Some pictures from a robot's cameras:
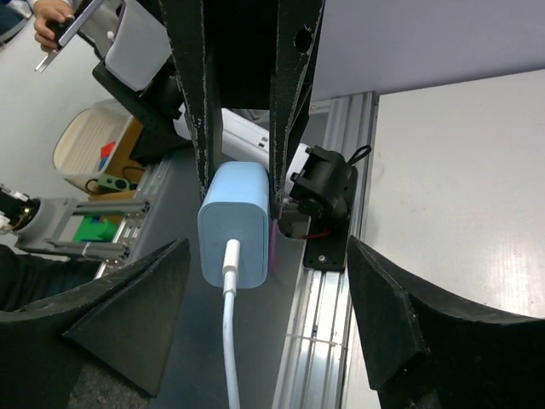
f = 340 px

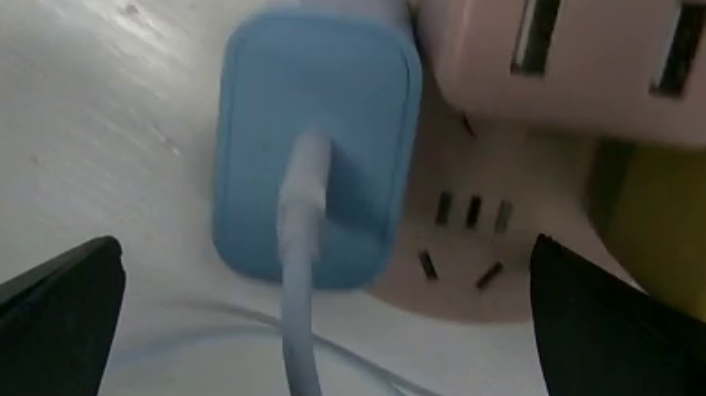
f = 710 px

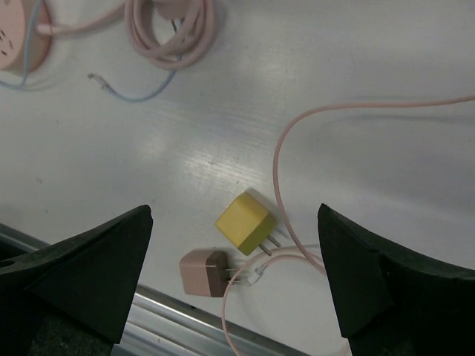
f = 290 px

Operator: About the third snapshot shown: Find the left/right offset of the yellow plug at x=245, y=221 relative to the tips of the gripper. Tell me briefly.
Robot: Roughly 7 mm right.
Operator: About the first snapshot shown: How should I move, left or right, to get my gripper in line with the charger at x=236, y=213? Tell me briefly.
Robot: Left.
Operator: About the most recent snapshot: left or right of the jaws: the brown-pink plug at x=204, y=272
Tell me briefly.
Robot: Left.
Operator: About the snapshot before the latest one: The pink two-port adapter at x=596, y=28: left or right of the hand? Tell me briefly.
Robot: Right!
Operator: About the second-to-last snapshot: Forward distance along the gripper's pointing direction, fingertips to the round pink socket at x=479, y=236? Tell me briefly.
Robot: Around 5 mm to go.
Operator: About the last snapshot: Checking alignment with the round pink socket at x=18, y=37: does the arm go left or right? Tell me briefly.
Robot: Going by the photo, left.
